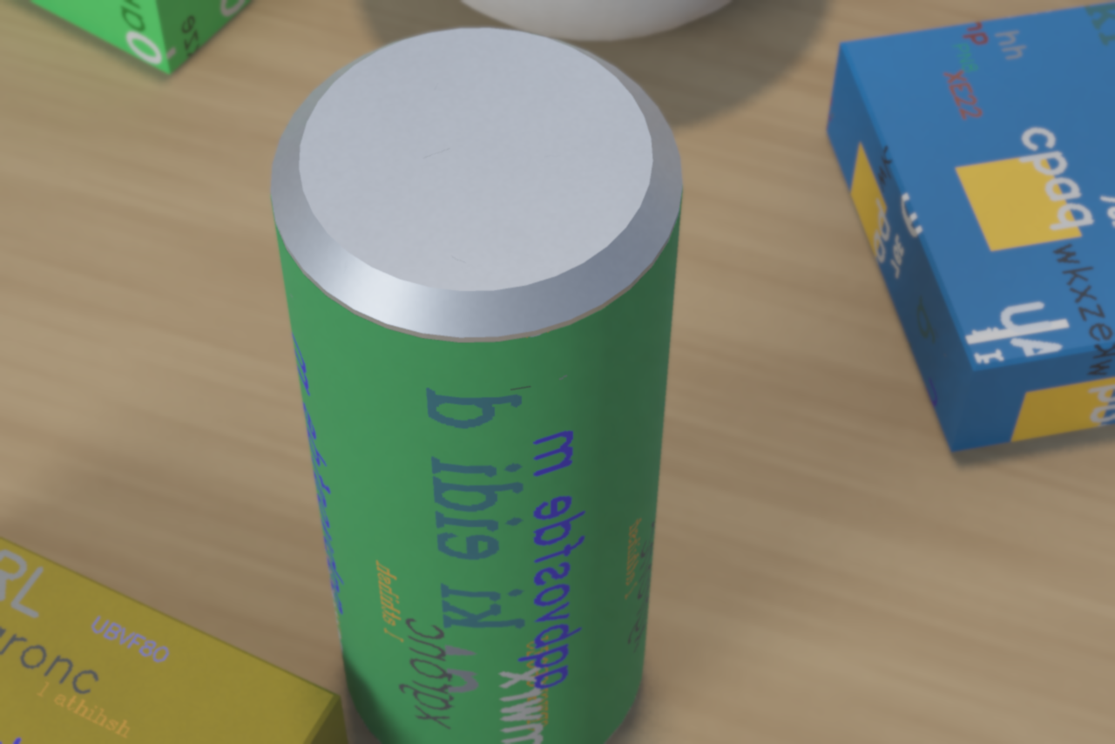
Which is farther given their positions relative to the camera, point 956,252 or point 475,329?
point 956,252

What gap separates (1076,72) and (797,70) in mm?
65

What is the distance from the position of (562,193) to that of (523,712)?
0.344 ft

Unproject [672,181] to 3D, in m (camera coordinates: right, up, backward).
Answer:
(0.015, 0.024, -0.270)

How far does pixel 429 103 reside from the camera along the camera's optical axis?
27.4 centimetres

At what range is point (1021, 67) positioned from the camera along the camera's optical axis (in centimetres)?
42.7

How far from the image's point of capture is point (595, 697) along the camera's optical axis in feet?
1.132

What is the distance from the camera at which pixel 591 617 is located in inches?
12.67

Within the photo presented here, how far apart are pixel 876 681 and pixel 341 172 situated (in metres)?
0.159

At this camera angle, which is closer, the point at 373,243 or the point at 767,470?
the point at 373,243

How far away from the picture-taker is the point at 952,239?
0.400 meters

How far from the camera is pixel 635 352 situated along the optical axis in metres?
0.275

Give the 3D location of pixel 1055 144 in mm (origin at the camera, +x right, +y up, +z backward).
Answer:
(98, 45, -414)

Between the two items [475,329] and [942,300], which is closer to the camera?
[475,329]

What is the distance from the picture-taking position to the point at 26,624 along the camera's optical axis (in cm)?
34.9

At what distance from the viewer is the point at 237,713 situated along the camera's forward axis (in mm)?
339

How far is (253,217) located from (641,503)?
0.512 ft

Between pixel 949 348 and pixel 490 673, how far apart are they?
11.9 centimetres

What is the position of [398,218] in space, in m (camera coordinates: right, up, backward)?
(-0.020, 0.019, -0.263)

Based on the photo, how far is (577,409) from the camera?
275mm

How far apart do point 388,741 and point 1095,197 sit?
0.170m
